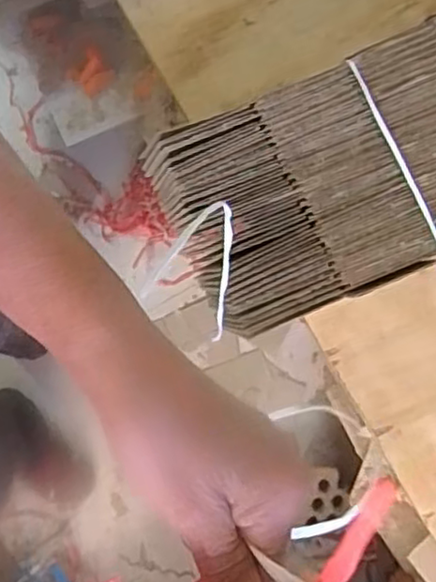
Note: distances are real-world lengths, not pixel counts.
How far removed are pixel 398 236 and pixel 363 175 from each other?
0.076m

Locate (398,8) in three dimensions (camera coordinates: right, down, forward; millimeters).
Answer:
(272, -425, 948)

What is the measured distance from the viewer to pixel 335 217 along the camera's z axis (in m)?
0.702

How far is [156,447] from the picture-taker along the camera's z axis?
24.8cm

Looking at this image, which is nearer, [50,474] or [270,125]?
[270,125]

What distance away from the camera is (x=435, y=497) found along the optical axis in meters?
0.876

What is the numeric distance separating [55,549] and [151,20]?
93.4cm

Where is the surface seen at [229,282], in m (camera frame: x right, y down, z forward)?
(0.011, -0.011, 0.690)

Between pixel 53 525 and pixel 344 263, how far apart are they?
81.8 centimetres

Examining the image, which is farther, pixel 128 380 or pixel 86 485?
pixel 86 485

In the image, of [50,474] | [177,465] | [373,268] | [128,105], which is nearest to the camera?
[177,465]

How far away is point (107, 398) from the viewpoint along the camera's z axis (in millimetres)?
254

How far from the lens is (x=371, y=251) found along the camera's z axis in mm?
698

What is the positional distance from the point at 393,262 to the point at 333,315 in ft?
0.693

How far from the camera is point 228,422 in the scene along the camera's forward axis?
0.265m

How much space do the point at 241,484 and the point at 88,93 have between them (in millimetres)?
903

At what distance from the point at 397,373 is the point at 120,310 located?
68.4 centimetres

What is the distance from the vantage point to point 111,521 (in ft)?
4.029

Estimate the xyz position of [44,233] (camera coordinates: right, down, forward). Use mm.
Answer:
(-75, -25, 273)

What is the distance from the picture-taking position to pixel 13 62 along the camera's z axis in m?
1.291

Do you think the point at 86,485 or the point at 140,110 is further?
the point at 86,485

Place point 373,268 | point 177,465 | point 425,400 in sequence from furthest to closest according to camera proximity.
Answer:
point 425,400, point 373,268, point 177,465

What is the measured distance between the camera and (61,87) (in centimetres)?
103.0
